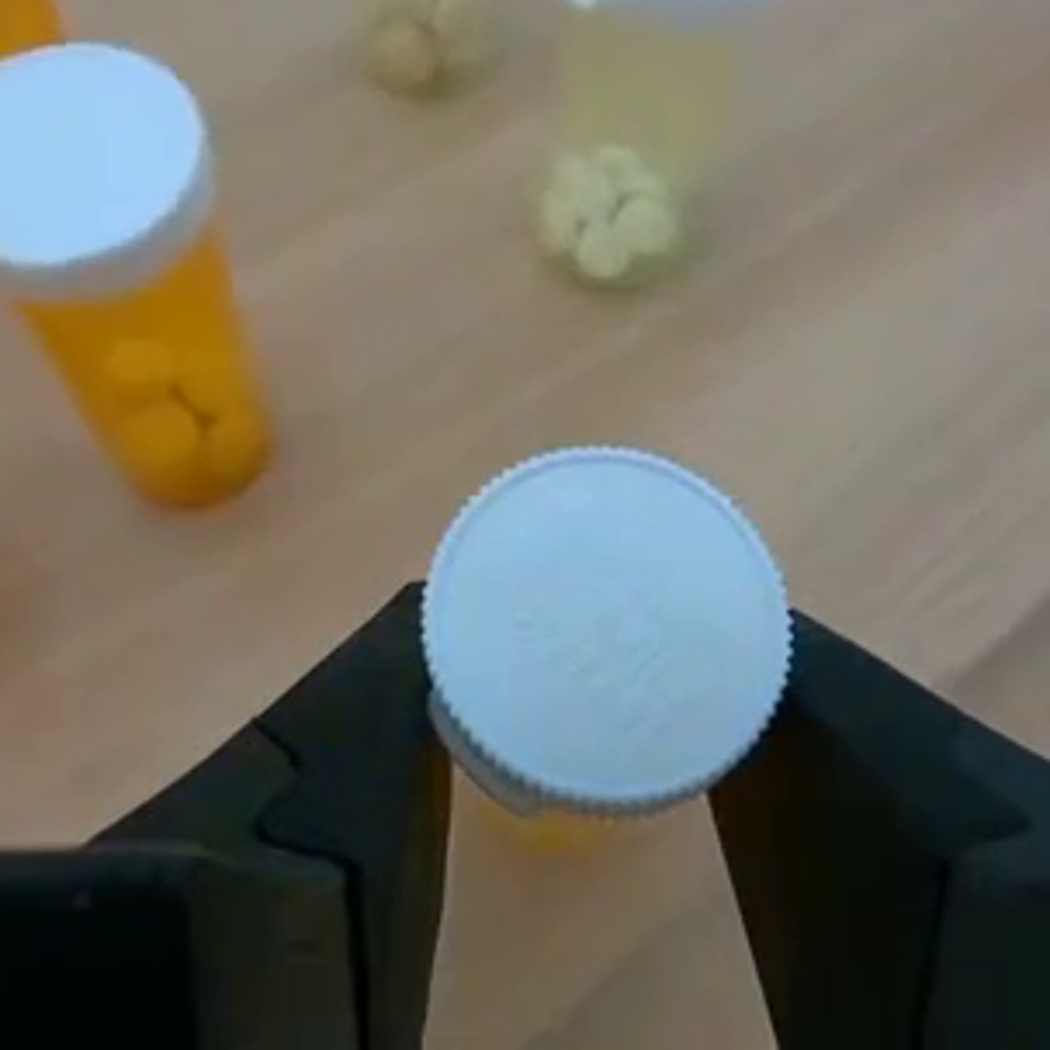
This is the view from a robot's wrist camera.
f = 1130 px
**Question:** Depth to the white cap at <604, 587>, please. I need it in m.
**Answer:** It's about 0.082 metres away.

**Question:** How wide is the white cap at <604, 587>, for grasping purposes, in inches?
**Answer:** Just about 1.0 inches.

